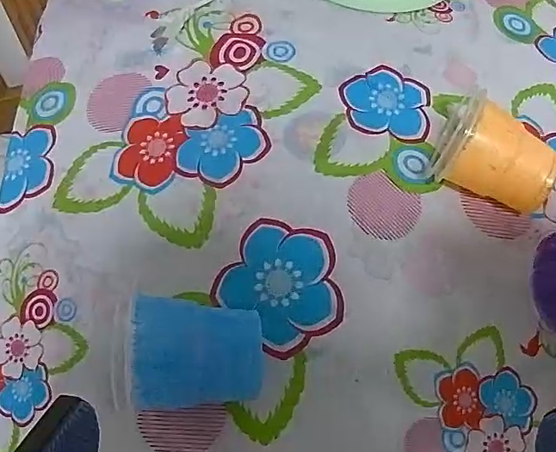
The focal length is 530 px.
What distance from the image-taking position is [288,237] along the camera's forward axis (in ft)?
1.210

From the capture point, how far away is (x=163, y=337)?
27.0cm

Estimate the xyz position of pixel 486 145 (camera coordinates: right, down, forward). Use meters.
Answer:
(0.138, -0.054, 0.329)

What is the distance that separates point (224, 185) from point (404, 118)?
15.6 centimetres

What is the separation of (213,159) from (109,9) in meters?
0.235

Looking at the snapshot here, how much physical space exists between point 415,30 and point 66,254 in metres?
0.366

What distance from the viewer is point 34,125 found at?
0.427 m

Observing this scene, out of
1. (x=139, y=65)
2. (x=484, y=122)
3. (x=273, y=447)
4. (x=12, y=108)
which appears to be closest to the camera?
(x=273, y=447)

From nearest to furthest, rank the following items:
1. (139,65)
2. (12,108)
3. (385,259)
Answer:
(385,259) → (139,65) → (12,108)

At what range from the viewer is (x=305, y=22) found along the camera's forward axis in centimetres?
47.5

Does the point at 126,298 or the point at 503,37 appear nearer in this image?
the point at 126,298

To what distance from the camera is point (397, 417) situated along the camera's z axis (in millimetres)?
307

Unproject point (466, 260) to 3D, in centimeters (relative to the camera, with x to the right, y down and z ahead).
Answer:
(13.2, 2.4, 35.5)

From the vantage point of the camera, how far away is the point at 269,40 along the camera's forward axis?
465 millimetres

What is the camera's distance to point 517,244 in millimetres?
360

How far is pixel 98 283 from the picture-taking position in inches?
13.99

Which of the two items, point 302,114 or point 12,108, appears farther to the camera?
point 12,108

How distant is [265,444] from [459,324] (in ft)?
0.489

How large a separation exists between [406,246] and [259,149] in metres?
0.134

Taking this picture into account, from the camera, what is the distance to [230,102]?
429mm

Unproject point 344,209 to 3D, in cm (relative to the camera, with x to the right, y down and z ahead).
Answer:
(4.8, -1.2, 37.7)

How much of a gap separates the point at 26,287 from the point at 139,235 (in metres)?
0.094
